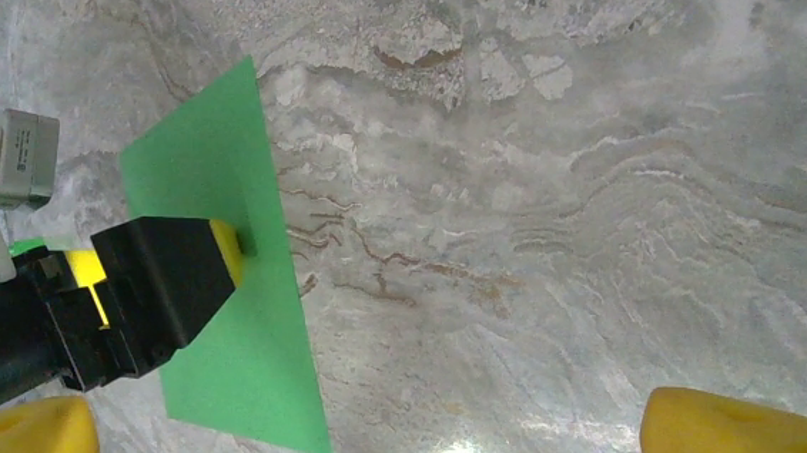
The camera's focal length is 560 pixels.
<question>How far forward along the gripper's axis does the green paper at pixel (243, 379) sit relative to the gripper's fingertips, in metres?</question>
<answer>0.173</answer>
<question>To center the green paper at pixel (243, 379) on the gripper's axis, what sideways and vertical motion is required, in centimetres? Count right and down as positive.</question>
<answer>(-6.9, 14.9)</answer>
